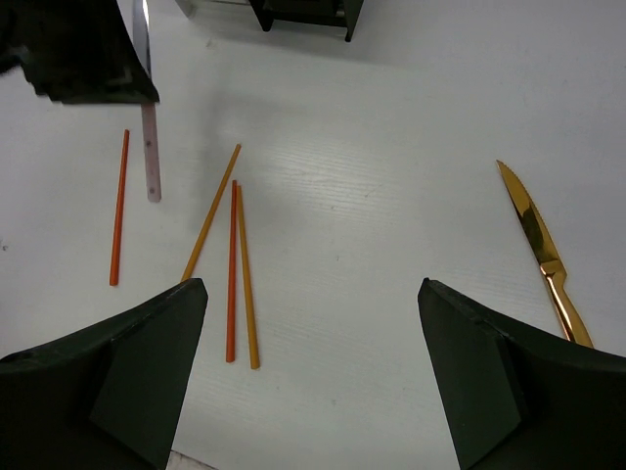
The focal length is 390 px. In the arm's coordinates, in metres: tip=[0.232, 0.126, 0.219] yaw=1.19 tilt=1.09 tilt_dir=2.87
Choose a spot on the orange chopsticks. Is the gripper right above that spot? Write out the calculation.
Orange chopsticks: at (232, 274)
Where the gripper would land: (364, 307)
Gap right in the picture ≈ -0.133 m
Gap up in the picture ≈ 0.034 m
Picture right, in the arm's axes = (cos(yaw), sin(yaw)) = (cos(1.19), sin(1.19)) = (0.372, 0.928)
Picture up, in the arm's axes = (-sin(yaw), cos(yaw)) = (-0.928, 0.372)
Move = gap right · picture right + gap up · picture up = -0.133 · (0.372, 0.928) + 0.034 · (-0.928, 0.372) = (-0.081, -0.111) m
Target = tip + move = (0.232, 0.126) + (-0.081, -0.111) = (0.151, 0.015) m
Distance to move = √((-0.081)² + (-0.111)²) = 0.137 m
Lined up (within 0.02 m)? 0.137 ≥ 0.02, so no
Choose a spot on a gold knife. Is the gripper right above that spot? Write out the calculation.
Gold knife: at (536, 235)
Where the gripper would land: (364, 307)
Gap right in the picture ≈ 0.154 m
Gap up in the picture ≈ 0.061 m
Picture right, in the arm's axes = (cos(yaw), sin(yaw)) = (cos(1.19), sin(1.19)) = (0.372, 0.928)
Picture up, in the arm's axes = (-sin(yaw), cos(yaw)) = (-0.928, 0.372)
Move = gap right · picture right + gap up · picture up = 0.154 · (0.372, 0.928) + 0.061 · (-0.928, 0.372) = (0.001, 0.166) m
Target = tip + move = (0.232, 0.126) + (0.001, 0.166) = (0.233, 0.292) m
Distance to move = √(0.001² + 0.166²) = 0.166 m
Lined up (within 0.02 m)? 0.166 ≥ 0.02, so no
